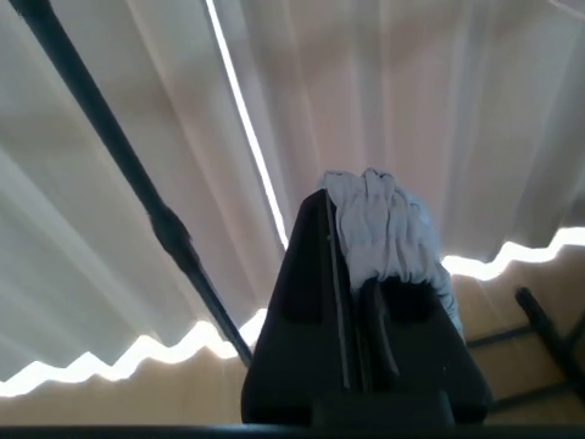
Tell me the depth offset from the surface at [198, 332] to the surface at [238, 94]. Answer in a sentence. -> That's about -58.0 cm.
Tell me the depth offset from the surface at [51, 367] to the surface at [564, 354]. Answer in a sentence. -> That's about -24.3 cm.
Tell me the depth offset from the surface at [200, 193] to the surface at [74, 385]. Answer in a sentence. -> That's about 40.0 cm.
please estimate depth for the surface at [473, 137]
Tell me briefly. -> 80.4 cm or so.
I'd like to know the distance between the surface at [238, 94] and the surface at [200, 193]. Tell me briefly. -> Just about 25.3 cm.
